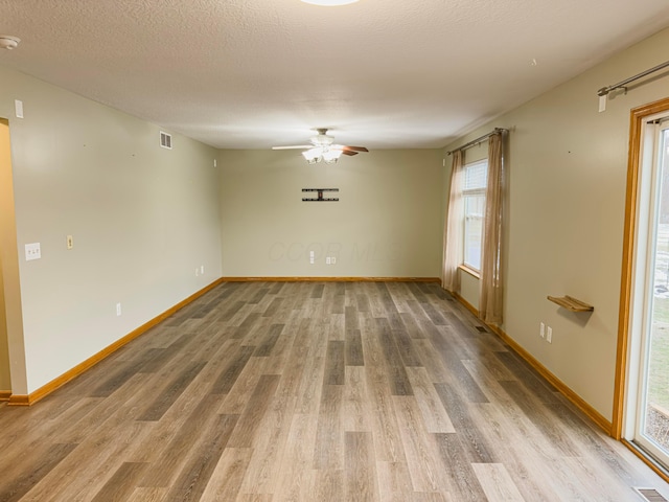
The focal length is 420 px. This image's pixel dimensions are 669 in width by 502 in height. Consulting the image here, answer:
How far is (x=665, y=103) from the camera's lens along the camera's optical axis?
2260 mm

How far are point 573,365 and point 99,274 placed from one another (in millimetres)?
4228

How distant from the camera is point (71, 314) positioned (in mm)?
3680

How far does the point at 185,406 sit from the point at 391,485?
1686 mm

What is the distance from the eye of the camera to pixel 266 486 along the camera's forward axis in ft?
7.41

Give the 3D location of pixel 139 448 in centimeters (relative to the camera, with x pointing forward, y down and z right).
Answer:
(262, 122, -121)

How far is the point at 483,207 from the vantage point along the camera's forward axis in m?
5.38

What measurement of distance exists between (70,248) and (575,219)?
4.13m

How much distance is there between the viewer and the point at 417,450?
8.52 ft

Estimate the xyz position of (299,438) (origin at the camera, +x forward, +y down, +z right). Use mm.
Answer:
(2729, 1207, -225)

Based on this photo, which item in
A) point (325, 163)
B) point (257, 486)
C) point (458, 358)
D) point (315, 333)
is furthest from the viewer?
point (325, 163)

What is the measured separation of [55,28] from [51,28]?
24 mm

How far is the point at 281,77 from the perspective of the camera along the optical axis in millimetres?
3232

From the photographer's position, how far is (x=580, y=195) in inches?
124

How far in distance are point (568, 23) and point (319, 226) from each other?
237 inches

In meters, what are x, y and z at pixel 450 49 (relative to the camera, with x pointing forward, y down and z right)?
(2.64, -1.25, 0.72)

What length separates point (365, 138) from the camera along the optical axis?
6480mm

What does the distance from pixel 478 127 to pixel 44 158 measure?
4847mm

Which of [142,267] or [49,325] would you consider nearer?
[49,325]

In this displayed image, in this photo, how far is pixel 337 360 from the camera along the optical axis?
13.4 feet

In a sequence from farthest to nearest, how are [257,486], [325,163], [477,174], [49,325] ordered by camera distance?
1. [325,163]
2. [477,174]
3. [49,325]
4. [257,486]

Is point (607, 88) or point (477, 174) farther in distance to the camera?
point (477, 174)
